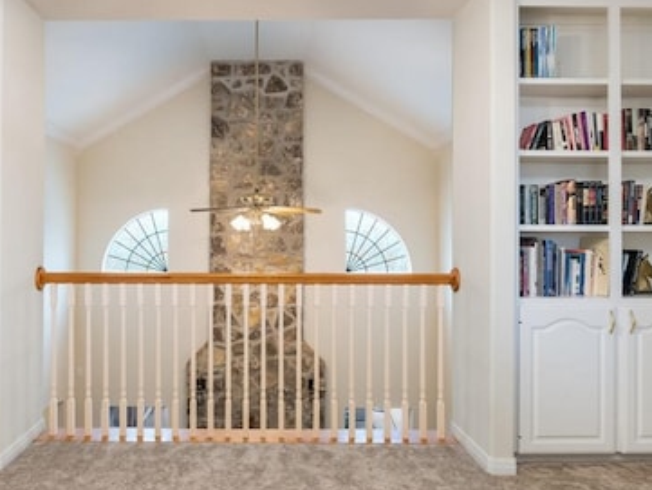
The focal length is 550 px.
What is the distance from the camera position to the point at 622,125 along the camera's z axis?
2.93m

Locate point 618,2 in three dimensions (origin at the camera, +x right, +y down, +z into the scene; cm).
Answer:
(141, -119, 287)

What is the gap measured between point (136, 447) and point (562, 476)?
6.88 feet

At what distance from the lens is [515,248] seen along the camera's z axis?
2.78 metres

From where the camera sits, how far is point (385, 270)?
7003 millimetres

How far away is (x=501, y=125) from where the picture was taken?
273 cm

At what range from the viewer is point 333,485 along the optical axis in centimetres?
251

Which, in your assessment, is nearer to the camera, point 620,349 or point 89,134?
point 620,349

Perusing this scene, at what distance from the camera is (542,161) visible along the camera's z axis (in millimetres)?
3070

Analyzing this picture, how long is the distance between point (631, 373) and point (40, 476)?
113 inches

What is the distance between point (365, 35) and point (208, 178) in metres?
2.57

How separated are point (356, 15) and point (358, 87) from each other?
11.4ft

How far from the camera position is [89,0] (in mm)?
2662

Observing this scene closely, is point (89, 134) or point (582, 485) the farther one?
point (89, 134)

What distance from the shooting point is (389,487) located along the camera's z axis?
8.29 ft

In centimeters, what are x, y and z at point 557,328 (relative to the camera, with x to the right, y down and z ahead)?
(110, 40, 284)

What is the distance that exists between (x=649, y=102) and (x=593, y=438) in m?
1.77

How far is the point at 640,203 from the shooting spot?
2.97 m

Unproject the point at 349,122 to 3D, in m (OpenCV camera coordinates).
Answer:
(0.26, -1.52, 6.83)

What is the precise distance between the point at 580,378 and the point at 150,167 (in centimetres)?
531

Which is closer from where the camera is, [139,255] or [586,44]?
[586,44]
